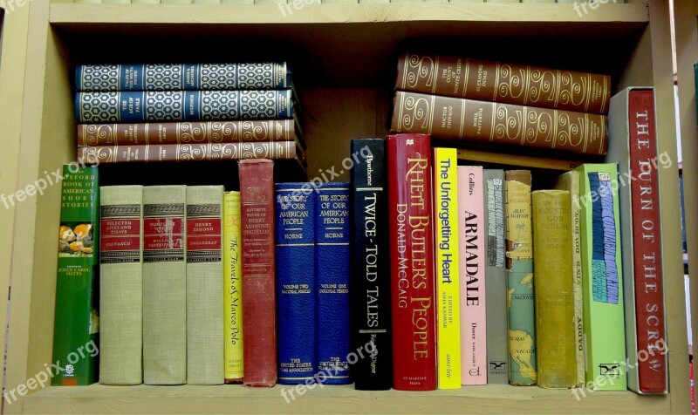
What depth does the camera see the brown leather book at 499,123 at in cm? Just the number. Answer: 77.3
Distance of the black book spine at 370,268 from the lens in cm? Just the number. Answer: 72.7
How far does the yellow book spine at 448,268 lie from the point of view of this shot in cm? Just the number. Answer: 73.3
